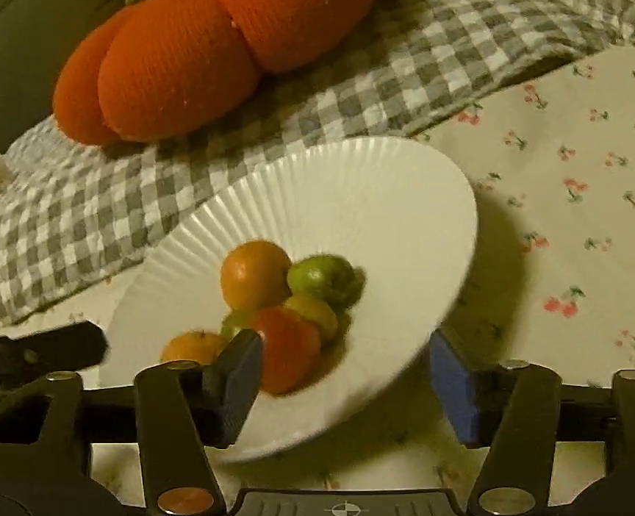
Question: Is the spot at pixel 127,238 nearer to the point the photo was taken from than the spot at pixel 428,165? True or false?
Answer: false

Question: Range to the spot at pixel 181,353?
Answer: 9.3 inches

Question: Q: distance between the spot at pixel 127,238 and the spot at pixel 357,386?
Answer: 10.6 inches

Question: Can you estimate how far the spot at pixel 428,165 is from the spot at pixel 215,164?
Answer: 7.2 inches

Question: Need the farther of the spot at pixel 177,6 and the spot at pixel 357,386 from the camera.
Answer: the spot at pixel 177,6

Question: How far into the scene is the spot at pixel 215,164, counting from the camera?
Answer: 15.6 inches

